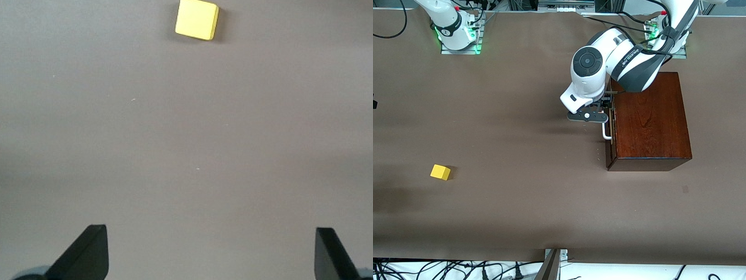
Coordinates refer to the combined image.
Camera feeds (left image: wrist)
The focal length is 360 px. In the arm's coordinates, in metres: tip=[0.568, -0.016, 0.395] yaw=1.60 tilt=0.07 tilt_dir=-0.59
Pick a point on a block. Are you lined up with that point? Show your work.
Block: at (196, 17)
Where the gripper would land: (238, 102)
Offset right in the picture ≈ -0.054 m
Offset up in the picture ≈ 0.127 m
Picture right, in the arm's axes = (cos(yaw), sin(yaw)) = (cos(1.60), sin(1.60)) = (-0.029, 1.000)
Picture up, in the arm's axes = (-sin(yaw), cos(yaw)) = (-1.000, -0.029)
Move = offset right * picture right + offset up * picture up = -0.054 * (-0.029, 1.000) + 0.127 * (-1.000, -0.029) = (-0.125, -0.058) m
New position = tip + move = (0.568, -0.016) + (-0.125, -0.058) = (0.443, -0.074) m
Distance to move = sqrt((-0.125)^2 + (-0.058)^2) = 0.138 m
Lined up (within 0.02 m)? 0.138 >= 0.02, so no
